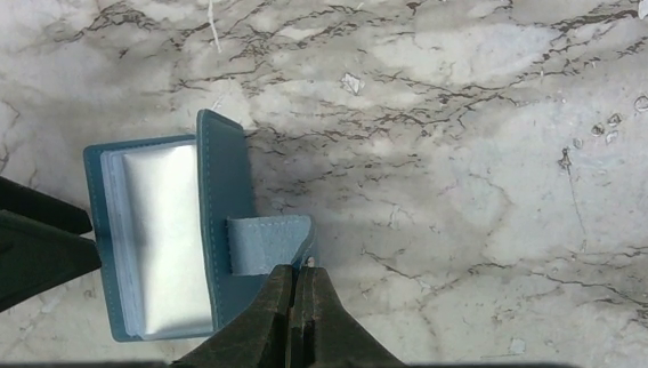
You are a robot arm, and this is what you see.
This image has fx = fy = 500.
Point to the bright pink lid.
I don't see any bright pink lid in this image.
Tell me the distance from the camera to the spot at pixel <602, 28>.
Around 203 millimetres.
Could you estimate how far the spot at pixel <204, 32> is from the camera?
Around 258 millimetres.
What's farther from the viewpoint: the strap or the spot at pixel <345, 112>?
The spot at pixel <345, 112>.
